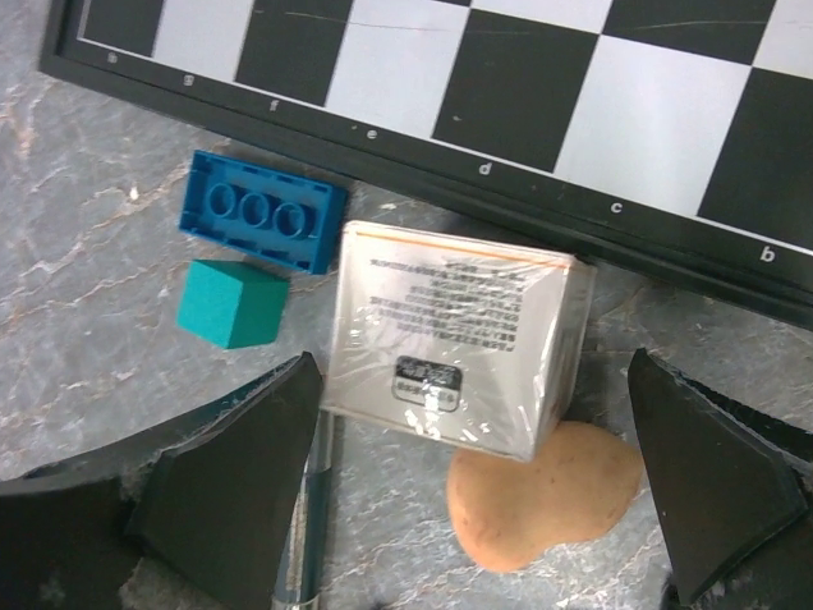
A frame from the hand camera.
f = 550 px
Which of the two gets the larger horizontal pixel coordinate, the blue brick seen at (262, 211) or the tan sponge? the tan sponge
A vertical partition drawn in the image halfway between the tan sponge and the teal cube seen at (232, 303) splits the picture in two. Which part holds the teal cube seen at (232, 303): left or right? left
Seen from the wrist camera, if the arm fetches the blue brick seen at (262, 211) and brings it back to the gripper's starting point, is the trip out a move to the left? yes
